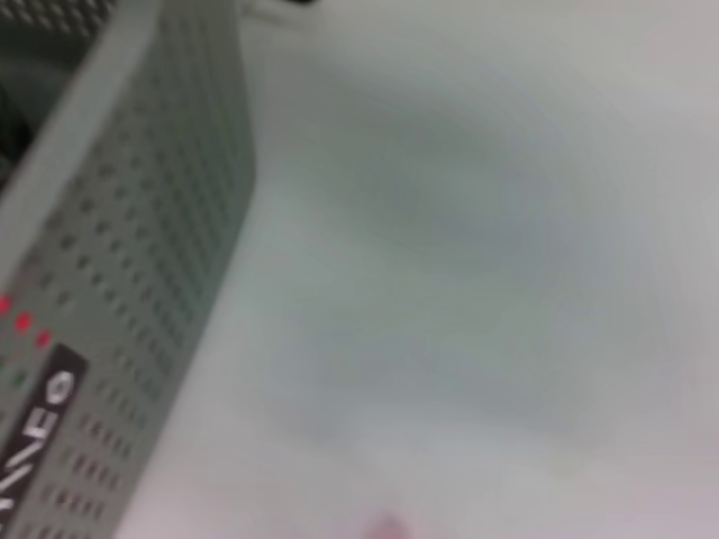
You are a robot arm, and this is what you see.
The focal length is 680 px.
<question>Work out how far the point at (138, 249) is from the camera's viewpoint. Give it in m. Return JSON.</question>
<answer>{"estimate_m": 0.193}</answer>
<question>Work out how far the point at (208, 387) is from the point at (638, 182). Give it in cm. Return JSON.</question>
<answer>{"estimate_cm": 20.8}</answer>
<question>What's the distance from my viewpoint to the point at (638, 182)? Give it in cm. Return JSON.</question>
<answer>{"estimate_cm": 31.0}</answer>
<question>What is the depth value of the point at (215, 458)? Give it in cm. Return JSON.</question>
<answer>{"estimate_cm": 25.8}</answer>
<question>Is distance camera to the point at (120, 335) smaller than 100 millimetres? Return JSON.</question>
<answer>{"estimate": false}</answer>
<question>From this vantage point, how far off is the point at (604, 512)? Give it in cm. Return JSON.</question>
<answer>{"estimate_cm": 25.1}</answer>
